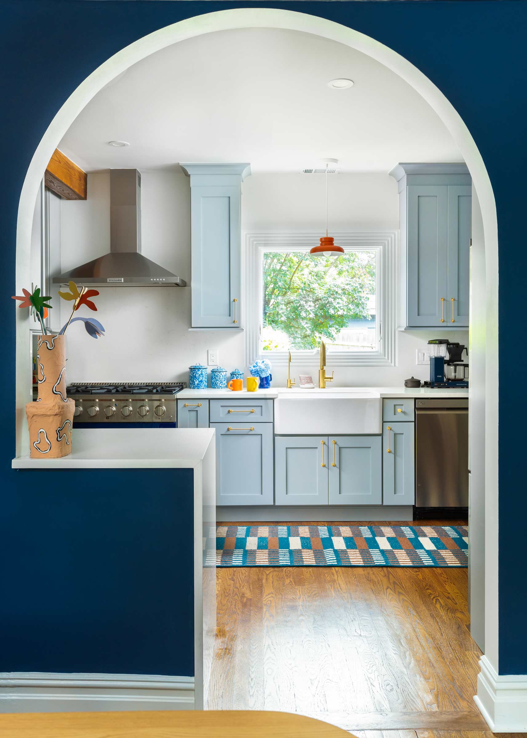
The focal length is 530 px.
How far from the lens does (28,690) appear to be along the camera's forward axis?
1788 mm

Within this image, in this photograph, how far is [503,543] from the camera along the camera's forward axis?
1.86m

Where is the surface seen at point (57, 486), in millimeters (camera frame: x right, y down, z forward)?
(-704, 403, 1813)

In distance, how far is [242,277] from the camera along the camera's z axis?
4262 millimetres

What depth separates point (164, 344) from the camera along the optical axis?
170 inches

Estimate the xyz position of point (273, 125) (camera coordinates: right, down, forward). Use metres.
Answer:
(0.06, -1.50, 3.27)

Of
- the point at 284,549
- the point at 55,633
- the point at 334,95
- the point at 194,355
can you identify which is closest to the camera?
the point at 55,633

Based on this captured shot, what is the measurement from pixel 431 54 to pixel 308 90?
111 cm

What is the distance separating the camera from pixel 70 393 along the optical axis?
12.4 ft

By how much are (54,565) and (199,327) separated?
2445mm

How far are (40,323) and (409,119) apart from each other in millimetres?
2444

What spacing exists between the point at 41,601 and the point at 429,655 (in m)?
1.55

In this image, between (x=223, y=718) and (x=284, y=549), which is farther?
(x=284, y=549)

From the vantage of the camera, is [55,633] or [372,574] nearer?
[55,633]

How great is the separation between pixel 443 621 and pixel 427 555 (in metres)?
0.77

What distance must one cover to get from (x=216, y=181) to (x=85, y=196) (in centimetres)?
109

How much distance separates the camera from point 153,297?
4.29 metres

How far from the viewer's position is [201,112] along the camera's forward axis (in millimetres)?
3047

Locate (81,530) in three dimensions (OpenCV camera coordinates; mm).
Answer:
(-621, 552, 1810)

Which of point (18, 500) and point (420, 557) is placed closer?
point (18, 500)

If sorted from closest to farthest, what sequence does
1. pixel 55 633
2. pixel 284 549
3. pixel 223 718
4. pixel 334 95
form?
pixel 223 718 < pixel 55 633 < pixel 334 95 < pixel 284 549

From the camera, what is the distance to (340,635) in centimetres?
237

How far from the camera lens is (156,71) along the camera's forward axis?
2.55 m
